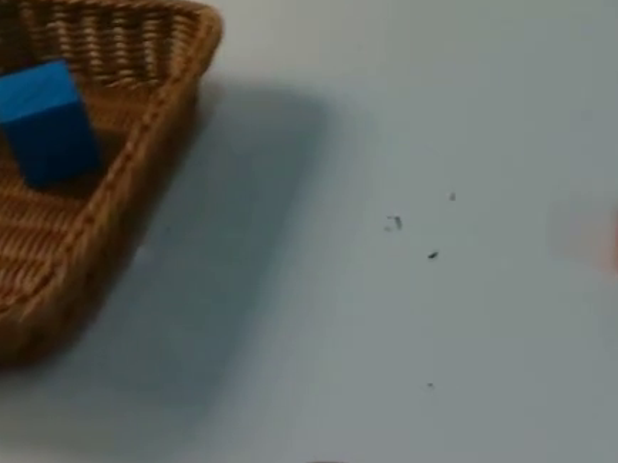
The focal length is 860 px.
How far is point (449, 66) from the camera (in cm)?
67.3
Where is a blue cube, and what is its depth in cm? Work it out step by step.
Position in the image: (37, 104)
Endpoints: (24, 70), (63, 178)
Size in pixels = √((63 - 24)² + (178 - 70)²) = 115 px
Actual size ≈ 7.4 cm
Depth = focal length · actual size / size in pixels = 860 · 7.4 / 115 = 55.3 cm
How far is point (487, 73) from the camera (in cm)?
66.5
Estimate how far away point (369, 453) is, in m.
0.45
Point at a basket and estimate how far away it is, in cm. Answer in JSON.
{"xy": [24, 258], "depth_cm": 54.6}
